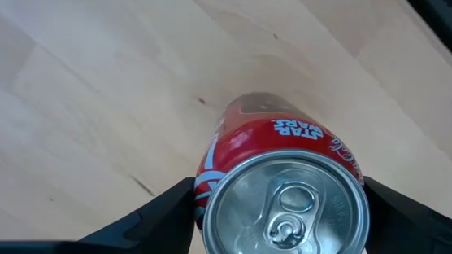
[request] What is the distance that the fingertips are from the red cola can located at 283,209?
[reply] Distance is 2.4 cm.
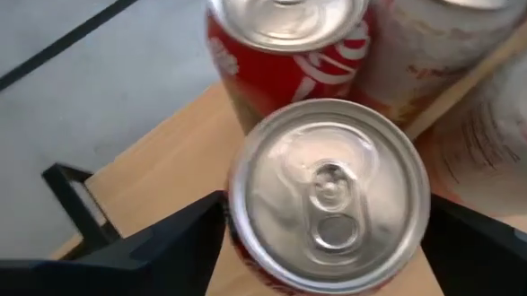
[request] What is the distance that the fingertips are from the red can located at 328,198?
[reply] Distance is 2.9 cm.
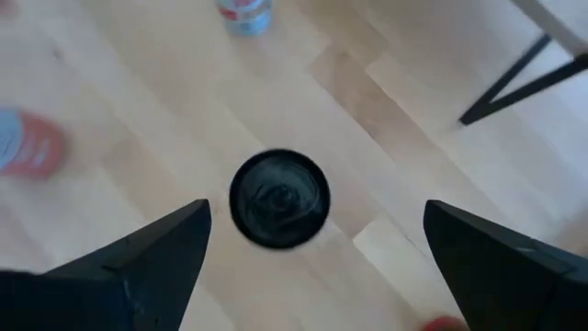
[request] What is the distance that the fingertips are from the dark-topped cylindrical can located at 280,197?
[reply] Distance is 20.8 cm.
